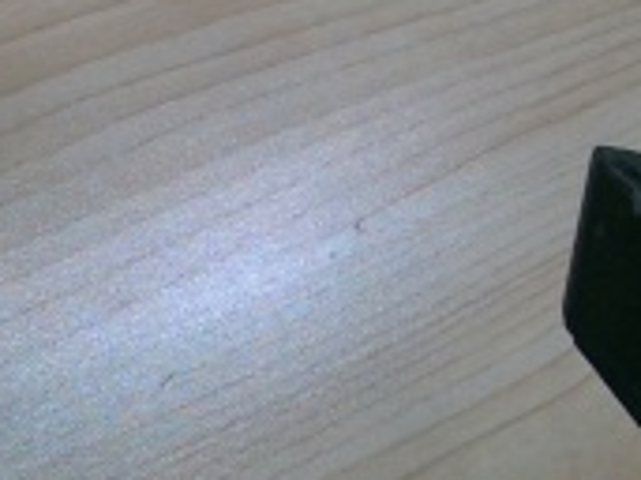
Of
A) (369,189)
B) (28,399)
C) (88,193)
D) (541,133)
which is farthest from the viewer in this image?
(541,133)

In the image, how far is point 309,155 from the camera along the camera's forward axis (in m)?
0.165

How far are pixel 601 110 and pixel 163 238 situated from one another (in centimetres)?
11.7

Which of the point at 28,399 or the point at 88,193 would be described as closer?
the point at 28,399

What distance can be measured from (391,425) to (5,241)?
7.3 centimetres

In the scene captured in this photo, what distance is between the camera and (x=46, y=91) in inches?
5.91

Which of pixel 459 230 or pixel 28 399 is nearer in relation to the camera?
pixel 28 399

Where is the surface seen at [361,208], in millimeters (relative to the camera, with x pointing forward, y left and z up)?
(164, -8, 6)

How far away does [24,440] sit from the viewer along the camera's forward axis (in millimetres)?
119

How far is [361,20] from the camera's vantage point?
0.190m

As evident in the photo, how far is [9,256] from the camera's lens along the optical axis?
0.132m

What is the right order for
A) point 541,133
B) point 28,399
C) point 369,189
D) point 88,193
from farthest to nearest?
point 541,133
point 369,189
point 88,193
point 28,399

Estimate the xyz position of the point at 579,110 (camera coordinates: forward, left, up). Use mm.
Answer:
(202, -60, 31)

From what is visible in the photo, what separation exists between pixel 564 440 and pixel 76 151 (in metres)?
0.103

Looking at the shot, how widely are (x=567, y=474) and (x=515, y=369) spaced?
2.0 cm

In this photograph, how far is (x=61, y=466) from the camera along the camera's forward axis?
0.120m

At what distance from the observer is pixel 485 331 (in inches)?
6.29

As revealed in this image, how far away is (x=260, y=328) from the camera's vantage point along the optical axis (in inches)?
5.63

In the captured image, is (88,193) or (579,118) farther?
(579,118)

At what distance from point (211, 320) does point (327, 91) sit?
0.061 metres

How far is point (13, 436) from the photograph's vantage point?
119 mm

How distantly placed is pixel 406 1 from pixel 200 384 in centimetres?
11.2

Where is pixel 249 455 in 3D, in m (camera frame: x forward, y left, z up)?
(0.132, 0.012, -0.034)
